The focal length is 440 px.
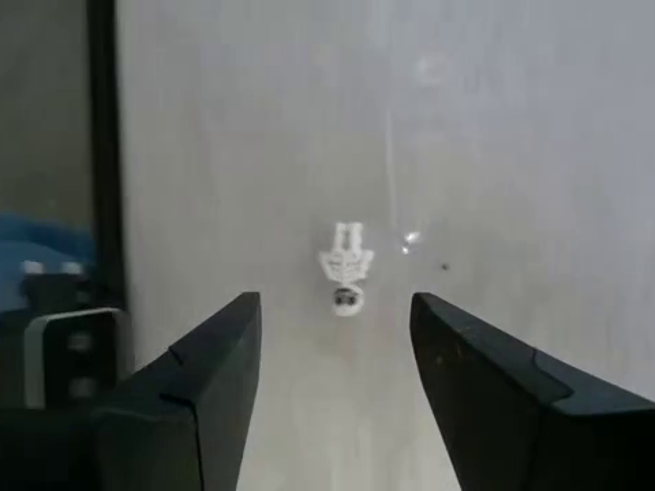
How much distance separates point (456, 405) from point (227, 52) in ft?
0.530

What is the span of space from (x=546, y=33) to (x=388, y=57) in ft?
0.174

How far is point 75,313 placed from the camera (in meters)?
0.173

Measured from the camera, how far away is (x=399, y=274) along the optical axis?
0.162 metres

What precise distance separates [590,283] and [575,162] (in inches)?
1.55

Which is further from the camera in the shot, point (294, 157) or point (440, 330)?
point (294, 157)

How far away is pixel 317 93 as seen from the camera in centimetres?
17.2

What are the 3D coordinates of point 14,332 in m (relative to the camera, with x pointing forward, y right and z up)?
(0.157, -0.116, -0.032)

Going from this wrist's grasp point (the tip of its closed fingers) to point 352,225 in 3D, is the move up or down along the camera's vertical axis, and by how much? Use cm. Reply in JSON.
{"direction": "up", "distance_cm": 2.5}

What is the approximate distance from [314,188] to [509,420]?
0.384 ft

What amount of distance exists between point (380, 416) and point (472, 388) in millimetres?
90

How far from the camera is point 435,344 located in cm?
9.4

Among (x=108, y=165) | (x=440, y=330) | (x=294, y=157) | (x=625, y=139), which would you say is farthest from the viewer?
(x=108, y=165)

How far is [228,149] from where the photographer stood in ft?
0.594

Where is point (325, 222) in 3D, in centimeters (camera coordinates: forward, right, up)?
(16.9, -0.1, 0.9)

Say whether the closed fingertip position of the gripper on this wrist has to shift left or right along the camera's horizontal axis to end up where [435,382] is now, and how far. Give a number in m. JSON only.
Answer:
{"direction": "right", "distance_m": 0.018}

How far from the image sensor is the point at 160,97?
0.626ft

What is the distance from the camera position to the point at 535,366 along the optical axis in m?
0.072

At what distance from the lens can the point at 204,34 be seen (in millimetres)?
186

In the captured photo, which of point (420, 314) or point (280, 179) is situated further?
point (280, 179)

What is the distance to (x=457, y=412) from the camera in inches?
3.38

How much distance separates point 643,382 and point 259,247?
13.6 centimetres

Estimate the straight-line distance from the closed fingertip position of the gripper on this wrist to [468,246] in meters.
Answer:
0.066

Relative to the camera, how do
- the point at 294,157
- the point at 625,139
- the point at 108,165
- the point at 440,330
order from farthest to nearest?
the point at 108,165 > the point at 294,157 > the point at 625,139 > the point at 440,330

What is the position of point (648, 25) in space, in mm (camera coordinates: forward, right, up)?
(144, 102, 70)

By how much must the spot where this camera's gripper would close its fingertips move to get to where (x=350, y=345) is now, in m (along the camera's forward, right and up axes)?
(0.056, 0.003, -0.019)
